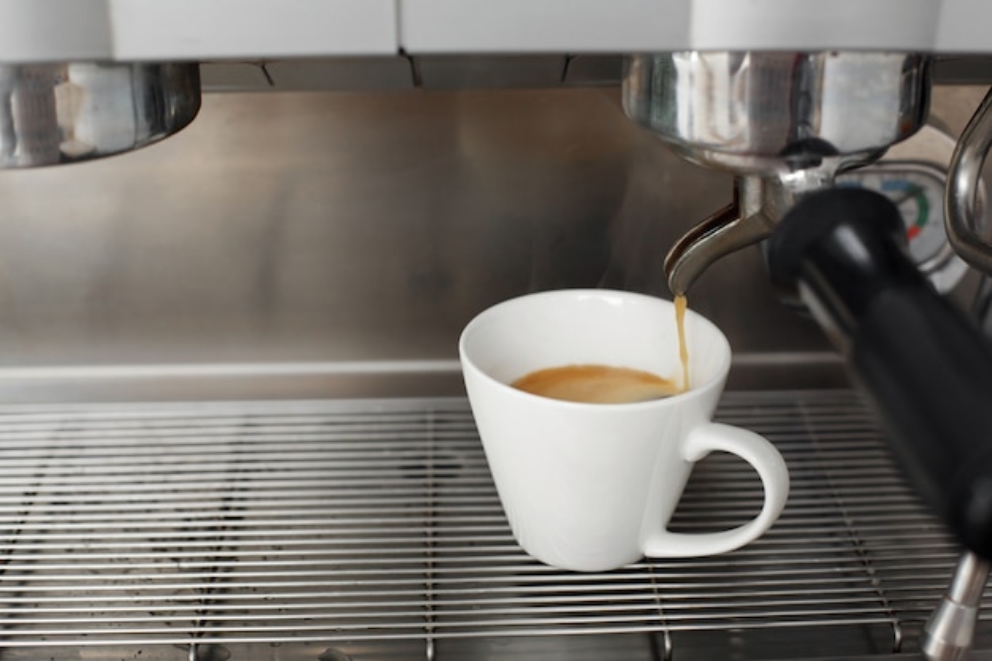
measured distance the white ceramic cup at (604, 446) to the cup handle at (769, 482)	0.05 m
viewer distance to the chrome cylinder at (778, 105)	0.39 m
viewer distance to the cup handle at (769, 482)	0.45 m
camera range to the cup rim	0.44 m
